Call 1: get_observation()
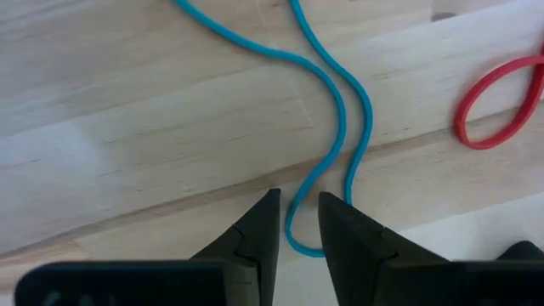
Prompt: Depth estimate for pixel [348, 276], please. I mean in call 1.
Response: 7.3 cm

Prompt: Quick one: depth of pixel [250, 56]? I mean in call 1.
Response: 7.9 cm

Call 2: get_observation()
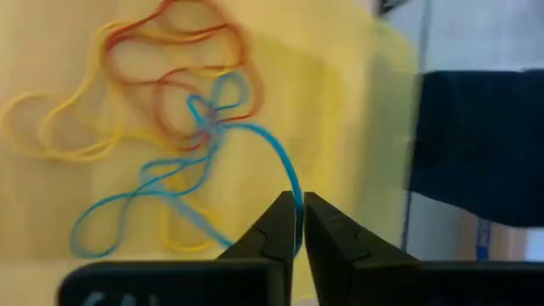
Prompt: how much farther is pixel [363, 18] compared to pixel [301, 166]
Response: 4.0 cm

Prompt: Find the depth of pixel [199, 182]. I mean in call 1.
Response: 9.7 cm

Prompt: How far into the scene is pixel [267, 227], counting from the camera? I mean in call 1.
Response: 7.4 cm

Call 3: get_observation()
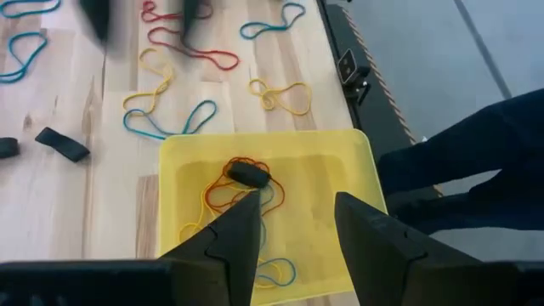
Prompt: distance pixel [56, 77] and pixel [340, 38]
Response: 44.9 cm

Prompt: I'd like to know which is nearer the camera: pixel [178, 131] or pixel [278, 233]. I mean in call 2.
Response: pixel [278, 233]

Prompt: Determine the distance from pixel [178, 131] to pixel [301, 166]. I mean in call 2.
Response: 11.2 cm

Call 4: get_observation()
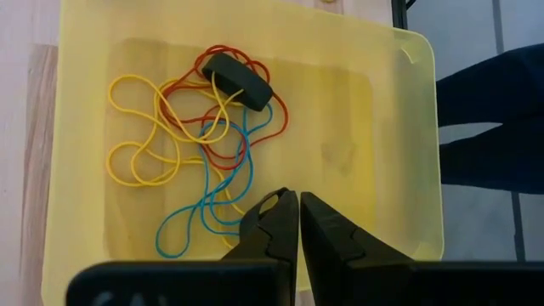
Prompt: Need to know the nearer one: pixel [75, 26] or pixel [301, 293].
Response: pixel [75, 26]

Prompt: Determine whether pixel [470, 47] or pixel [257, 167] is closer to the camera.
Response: pixel [257, 167]

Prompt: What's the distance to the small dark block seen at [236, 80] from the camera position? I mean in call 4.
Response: 20.9 cm

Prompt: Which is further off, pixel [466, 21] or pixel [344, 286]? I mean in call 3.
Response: pixel [466, 21]

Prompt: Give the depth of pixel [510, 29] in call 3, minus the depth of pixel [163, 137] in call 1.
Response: 200.6 cm

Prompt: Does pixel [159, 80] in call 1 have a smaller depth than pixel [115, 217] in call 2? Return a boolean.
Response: true

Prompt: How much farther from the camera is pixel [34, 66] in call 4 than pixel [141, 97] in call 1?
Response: 10.5 cm

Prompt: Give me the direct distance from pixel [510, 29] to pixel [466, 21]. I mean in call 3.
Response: 39.8 cm

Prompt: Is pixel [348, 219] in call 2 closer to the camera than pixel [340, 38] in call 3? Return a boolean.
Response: true

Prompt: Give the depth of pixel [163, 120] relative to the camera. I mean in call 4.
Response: 21.1 cm

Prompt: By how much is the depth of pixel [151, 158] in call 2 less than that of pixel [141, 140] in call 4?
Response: 3.4 cm

